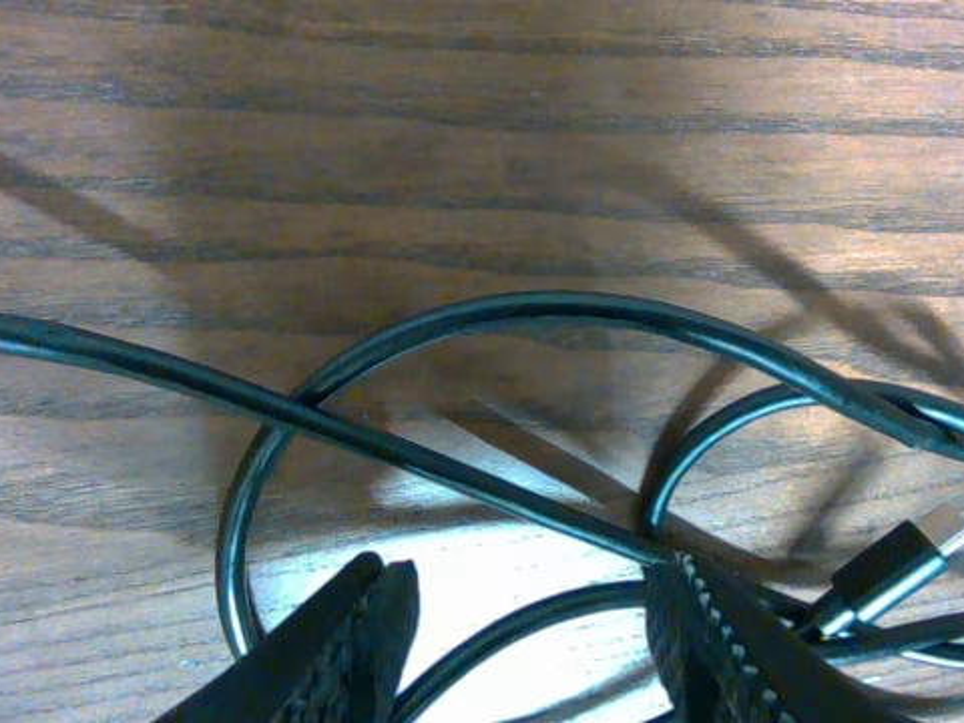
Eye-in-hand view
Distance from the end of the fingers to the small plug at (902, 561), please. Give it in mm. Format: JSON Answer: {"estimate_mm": 70}
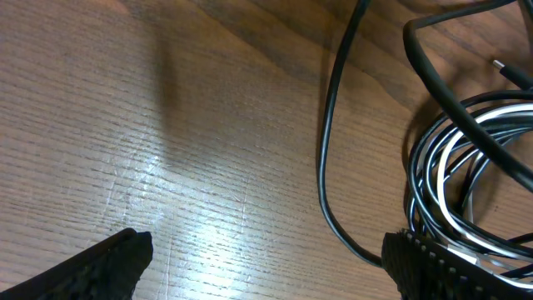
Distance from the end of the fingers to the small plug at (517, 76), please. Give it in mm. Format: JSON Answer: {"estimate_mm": 168}
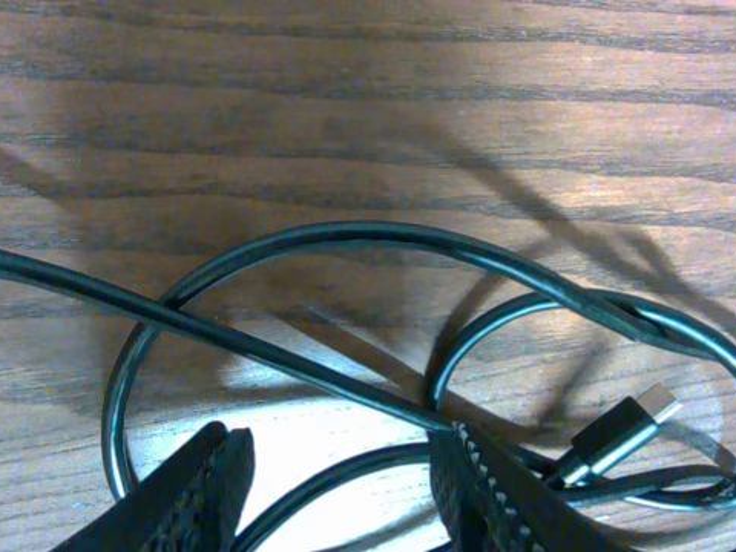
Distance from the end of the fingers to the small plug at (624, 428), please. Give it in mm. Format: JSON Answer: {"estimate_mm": 72}
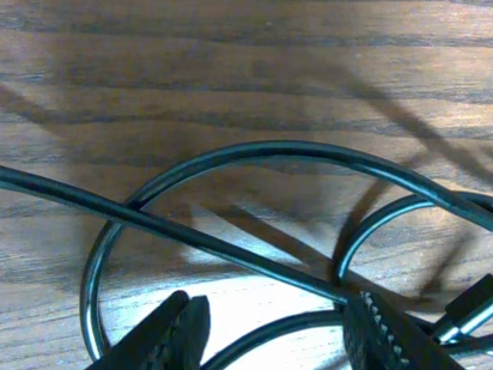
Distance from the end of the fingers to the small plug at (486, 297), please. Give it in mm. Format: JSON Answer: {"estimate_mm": 69}
